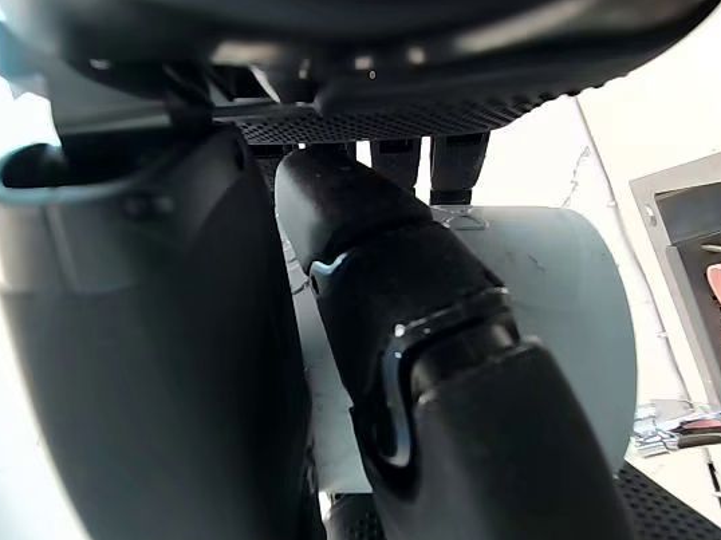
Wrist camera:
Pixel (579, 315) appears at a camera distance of 7.9 cm.
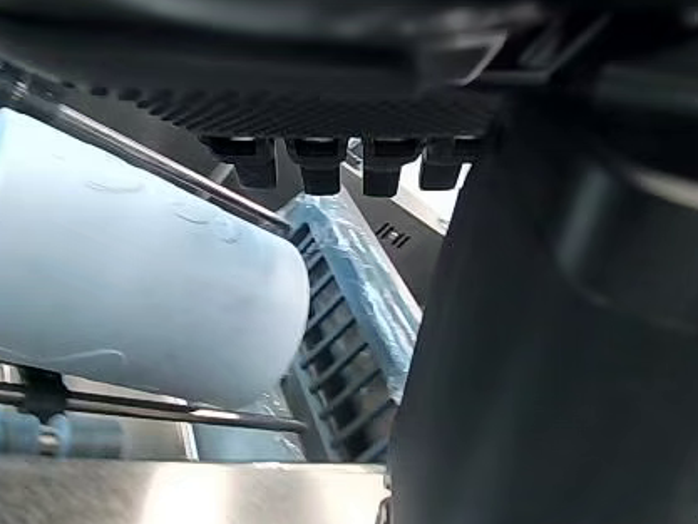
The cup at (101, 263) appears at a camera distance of 13.9 cm.
